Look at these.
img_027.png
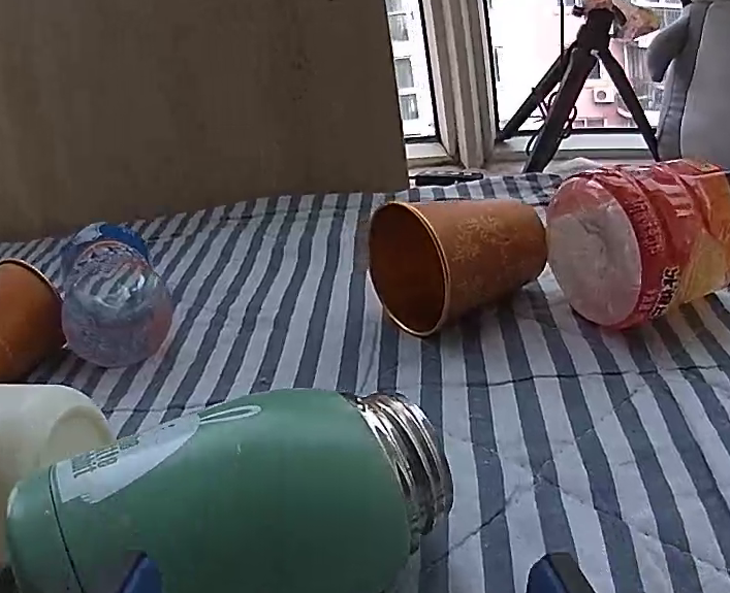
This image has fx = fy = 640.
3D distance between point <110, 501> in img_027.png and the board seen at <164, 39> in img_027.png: 576 mm.
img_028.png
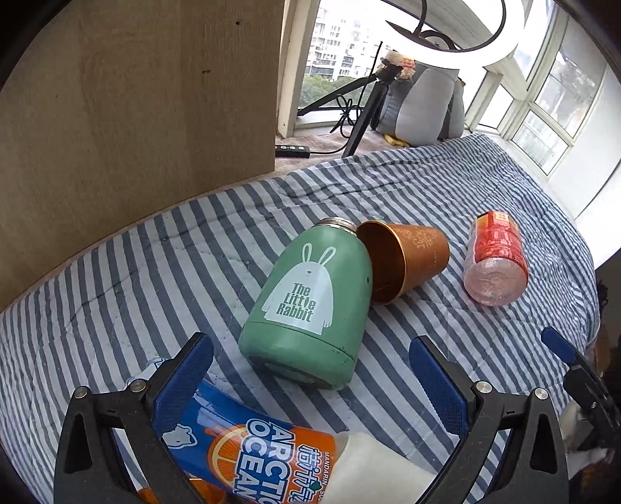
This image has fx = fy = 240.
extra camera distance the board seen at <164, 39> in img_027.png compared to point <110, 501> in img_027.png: 457 mm.
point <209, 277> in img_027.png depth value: 465 mm.
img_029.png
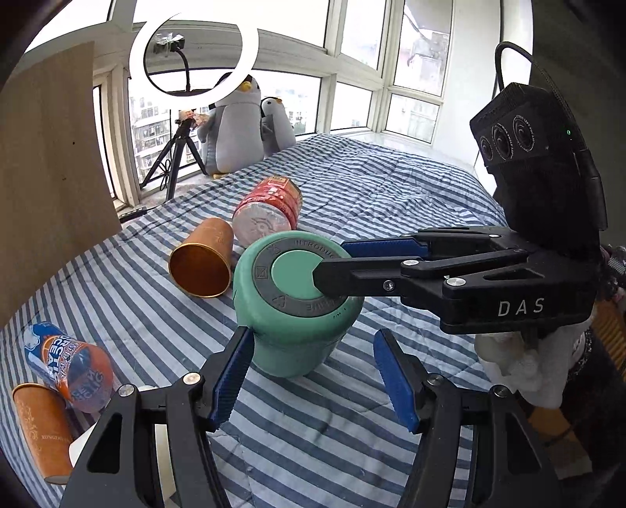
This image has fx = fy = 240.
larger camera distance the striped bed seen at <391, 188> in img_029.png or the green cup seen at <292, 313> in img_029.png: The striped bed.
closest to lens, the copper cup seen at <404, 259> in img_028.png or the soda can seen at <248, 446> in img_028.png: The soda can.
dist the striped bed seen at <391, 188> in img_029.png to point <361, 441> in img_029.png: 561 mm.
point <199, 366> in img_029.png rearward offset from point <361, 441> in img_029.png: 38 mm.
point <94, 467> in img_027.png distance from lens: 152 mm.
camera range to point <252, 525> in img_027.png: 149 mm.
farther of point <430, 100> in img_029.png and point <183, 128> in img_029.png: Point <430, 100> in img_029.png.
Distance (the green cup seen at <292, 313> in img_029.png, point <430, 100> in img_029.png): 1850 mm.
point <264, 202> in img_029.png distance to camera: 279 mm.
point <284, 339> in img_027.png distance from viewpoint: 364 mm.
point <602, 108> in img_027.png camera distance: 697 mm.
